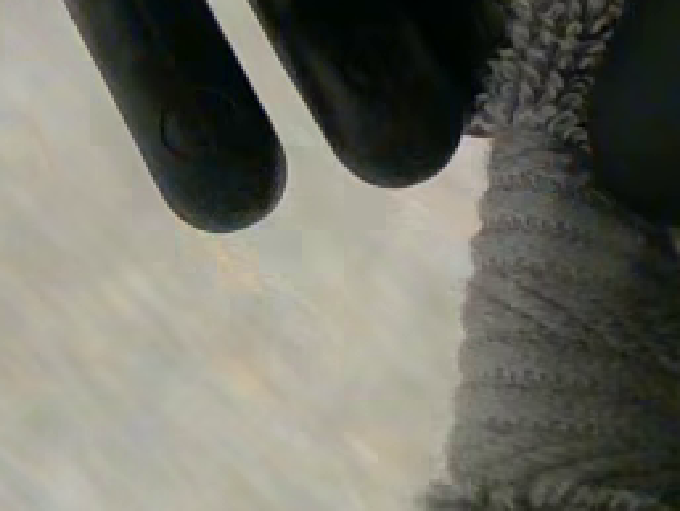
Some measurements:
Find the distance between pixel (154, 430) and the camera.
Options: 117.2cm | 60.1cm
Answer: 60.1cm
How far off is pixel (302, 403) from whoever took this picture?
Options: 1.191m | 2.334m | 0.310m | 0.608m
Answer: 0.608m
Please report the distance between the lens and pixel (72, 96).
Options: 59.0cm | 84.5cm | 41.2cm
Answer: 59.0cm
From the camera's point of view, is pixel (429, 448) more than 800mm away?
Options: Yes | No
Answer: No
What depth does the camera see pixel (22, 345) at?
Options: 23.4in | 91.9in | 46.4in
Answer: 23.4in
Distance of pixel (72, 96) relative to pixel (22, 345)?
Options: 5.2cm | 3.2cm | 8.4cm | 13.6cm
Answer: 13.6cm
